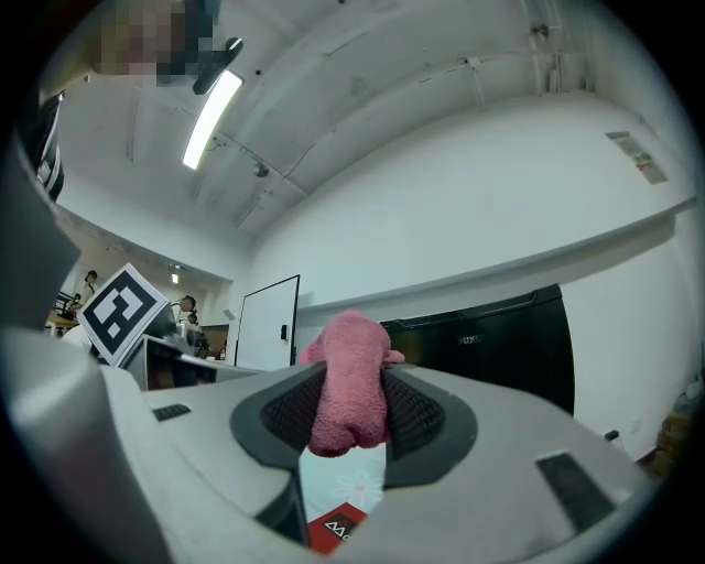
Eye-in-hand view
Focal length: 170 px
Prompt: How much distance separates the camera from the spot at pixel (441, 256)?
[A] 0.8 m
[B] 1.4 m
[C] 2.3 m
Response: [A]

Prompt: From the camera, how far is the spot at pixel (358, 155)?
[A] 2.9 m
[B] 0.8 m
[C] 1.6 m
Response: [C]

Prompt: I'm wondering how far the spot at pixel (358, 155) is from the spot at pixel (441, 256).
[A] 3.1 m
[B] 1.5 m
Response: [B]

Prompt: Checking: how far is the spot at pixel (266, 266) from my camera right now?
[A] 2.1 m
[B] 4.2 m
[C] 1.0 m
Response: [A]

Prompt: Depth ordering question: the spot at pixel (303, 278) in front of the spot at pixel (204, 297) relative to the camera?
[A] Yes
[B] No
Response: [A]

Prompt: How far does the spot at pixel (271, 311) lie from the point of view of this shot?
[A] 0.7 m
[B] 1.4 m
Response: [B]

Prompt: Please estimate how far the spot at pixel (271, 311) lies from the spot at pixel (324, 300).
[A] 0.3 m
[B] 0.2 m
[C] 0.5 m
Response: [C]

Prompt: How far is the spot at pixel (324, 300) from me, looking through this camera?
[A] 1.7 m
[B] 1.2 m
[C] 0.9 m
Response: [B]

